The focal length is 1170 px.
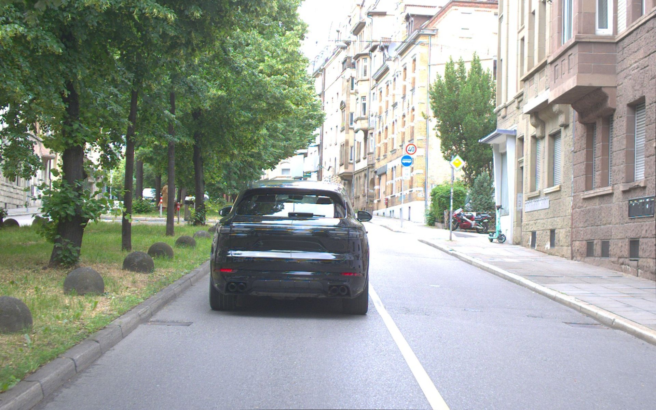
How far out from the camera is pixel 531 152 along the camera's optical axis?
37173 mm

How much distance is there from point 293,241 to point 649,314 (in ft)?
17.8

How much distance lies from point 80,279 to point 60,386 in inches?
290

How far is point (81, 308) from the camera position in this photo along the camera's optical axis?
501 inches

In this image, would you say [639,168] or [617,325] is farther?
[639,168]

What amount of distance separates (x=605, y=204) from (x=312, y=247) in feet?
48.2

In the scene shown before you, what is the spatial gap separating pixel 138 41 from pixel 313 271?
5.28m

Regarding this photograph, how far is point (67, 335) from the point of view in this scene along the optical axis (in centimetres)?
1049

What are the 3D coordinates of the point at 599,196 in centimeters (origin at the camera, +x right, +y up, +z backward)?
(634, 11, -2708)

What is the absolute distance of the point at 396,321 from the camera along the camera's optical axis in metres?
14.3

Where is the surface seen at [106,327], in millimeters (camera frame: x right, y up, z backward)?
(-2126, -1216, -11347)

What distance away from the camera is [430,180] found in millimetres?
72550

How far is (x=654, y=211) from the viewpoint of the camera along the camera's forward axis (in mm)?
22926

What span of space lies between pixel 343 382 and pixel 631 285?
12.7 m

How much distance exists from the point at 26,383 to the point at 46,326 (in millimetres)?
2897

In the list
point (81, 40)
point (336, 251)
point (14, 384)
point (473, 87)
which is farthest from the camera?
point (473, 87)

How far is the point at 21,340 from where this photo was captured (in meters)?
10.2

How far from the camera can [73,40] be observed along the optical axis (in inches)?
673

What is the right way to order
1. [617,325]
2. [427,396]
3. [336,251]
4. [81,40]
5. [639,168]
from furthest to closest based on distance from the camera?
[639,168] > [81,40] > [617,325] > [336,251] > [427,396]

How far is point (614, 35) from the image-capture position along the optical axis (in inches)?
989

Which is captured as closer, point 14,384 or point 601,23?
point 14,384

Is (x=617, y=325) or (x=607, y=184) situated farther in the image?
(x=607, y=184)

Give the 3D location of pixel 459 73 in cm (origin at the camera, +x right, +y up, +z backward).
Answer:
(711, 677, -6260)
